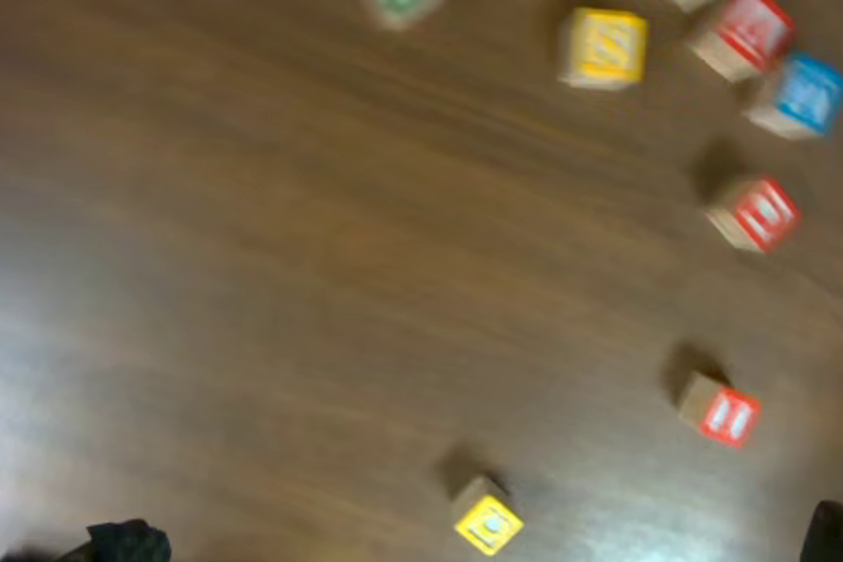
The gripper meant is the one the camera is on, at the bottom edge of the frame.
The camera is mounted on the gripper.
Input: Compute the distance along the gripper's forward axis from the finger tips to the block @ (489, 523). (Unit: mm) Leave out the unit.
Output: 207
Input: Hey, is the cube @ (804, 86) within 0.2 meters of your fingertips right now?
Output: nope
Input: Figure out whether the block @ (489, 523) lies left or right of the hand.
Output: right
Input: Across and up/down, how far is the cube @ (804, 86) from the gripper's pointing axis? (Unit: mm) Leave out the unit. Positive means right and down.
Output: [182, -51]
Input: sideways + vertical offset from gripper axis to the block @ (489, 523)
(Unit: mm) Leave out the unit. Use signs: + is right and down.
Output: [13, 188]
